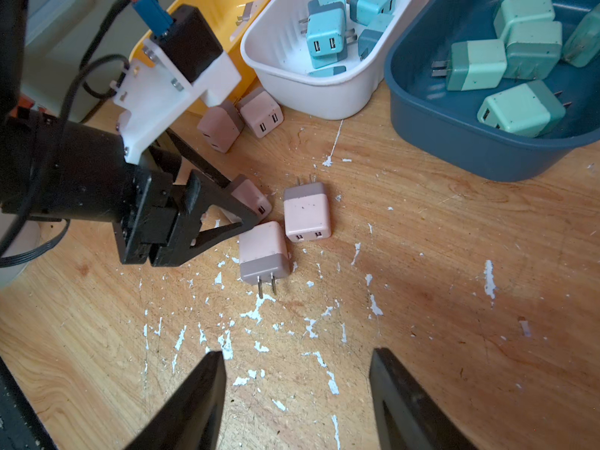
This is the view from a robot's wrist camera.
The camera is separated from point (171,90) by 6.0 in.
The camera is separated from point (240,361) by 8.7 in.
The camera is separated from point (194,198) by 6.7 in.
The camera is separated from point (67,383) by 9.9 in.
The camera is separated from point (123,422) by 8.8 in.
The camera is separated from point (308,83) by 9.4 in.
